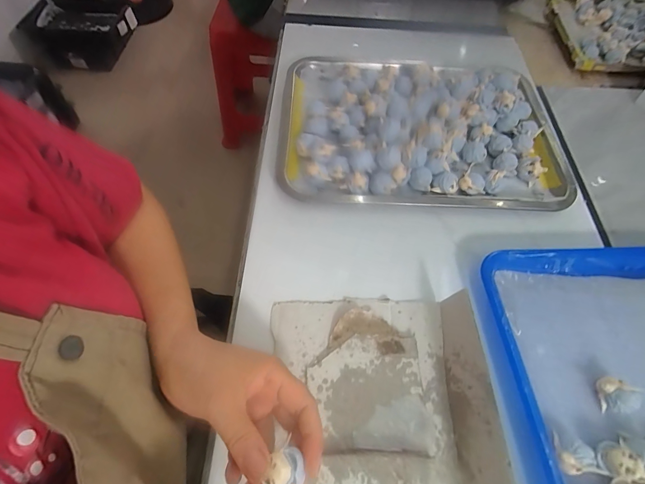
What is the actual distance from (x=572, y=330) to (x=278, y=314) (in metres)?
0.282

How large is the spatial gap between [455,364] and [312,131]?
0.304m

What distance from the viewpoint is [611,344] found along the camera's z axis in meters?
0.305

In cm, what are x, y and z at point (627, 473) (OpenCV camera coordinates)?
(22.6, 17.2, 24.0)

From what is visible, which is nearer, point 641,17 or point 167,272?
point 167,272

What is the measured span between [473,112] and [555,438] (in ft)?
1.172

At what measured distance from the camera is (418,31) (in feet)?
1.884

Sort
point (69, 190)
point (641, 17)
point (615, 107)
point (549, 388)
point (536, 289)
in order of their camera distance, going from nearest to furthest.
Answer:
1. point (69, 190)
2. point (549, 388)
3. point (536, 289)
4. point (615, 107)
5. point (641, 17)

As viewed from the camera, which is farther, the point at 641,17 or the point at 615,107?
the point at 641,17

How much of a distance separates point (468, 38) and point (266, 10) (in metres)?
0.730

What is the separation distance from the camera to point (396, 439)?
0.264 meters

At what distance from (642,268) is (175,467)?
1.542 ft

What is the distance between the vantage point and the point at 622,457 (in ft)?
0.802

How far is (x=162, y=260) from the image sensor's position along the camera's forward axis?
1.016 ft

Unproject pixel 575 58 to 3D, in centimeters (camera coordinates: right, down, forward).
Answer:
(42.5, -30.8, 54.1)

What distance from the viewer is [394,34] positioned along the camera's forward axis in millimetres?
572

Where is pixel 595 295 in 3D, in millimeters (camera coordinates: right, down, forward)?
(280, 54, 331)

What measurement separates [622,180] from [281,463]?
1.740 ft

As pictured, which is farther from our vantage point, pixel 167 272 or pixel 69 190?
pixel 167 272

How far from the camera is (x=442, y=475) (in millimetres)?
257

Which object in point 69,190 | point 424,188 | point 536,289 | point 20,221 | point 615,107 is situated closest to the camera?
point 20,221

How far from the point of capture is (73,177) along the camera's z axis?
227 millimetres

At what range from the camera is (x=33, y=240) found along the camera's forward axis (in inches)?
7.41
